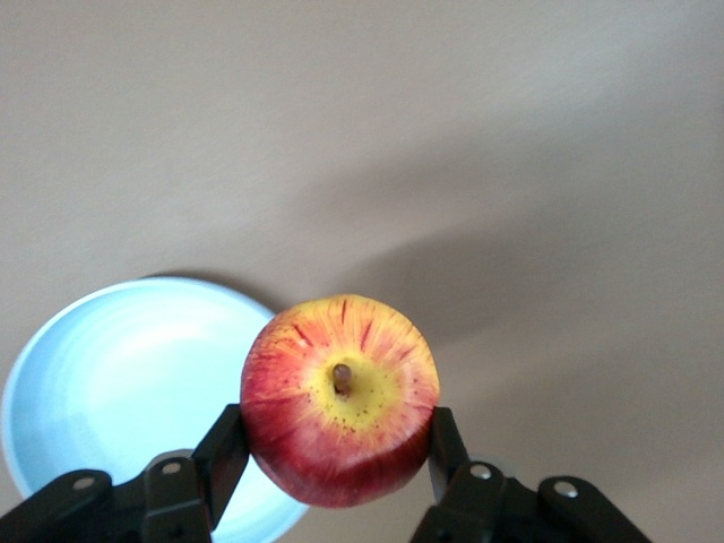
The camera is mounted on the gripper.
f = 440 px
the depth move for the apple at <341, 399> to reach the blue plate at <103, 385>, relative to the camera, is farther
Moving the blue plate at <103, 385> over to the apple at <341, 399> requires a horizontal shift in the frame to the right.
